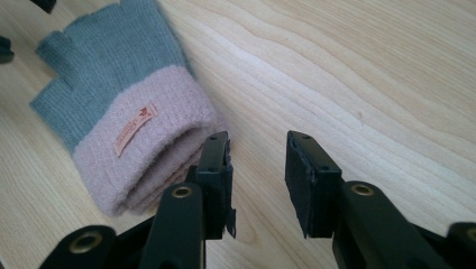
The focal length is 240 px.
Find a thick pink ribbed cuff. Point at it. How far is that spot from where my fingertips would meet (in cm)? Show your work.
Where the fingertips would meet: pixel (256, 153), depth ≈ 11.2 cm
Thick pink ribbed cuff: pixel (126, 178), depth ≈ 12.6 cm
Forward = object depth - fingertip depth = 12.6 - 11.2 = 1.4 cm
Right of the fingertips ≈ -6.6 cm
Down from the fingertips ≈ 1.4 cm
Straight-line distance = sqrt(forward^2 + right^2 + down^2) = sqrt(1.4^2 + (-6.6)^2 + 1.4^2) = 6.9 cm
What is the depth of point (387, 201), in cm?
6.5
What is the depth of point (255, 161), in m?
0.16
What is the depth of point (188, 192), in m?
0.07
